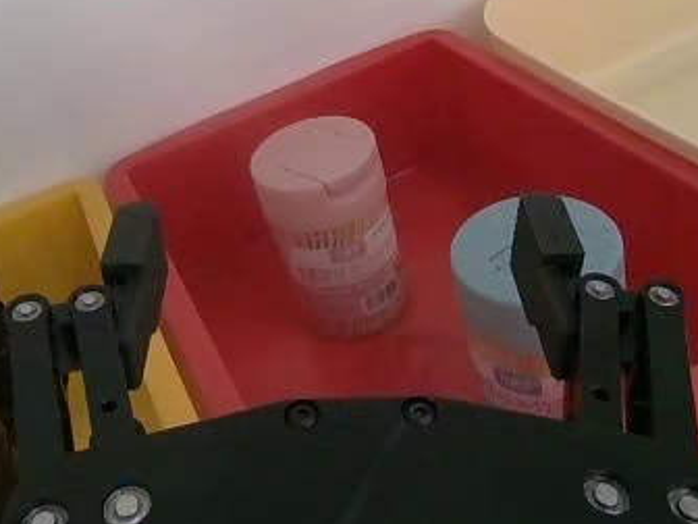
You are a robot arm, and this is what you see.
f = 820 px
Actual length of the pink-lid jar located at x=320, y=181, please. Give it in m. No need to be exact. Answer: It comes to about 0.09 m.
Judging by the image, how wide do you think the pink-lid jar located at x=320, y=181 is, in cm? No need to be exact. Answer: It's about 5 cm across.
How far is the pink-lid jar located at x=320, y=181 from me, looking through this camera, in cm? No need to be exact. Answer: Looks like 30 cm.
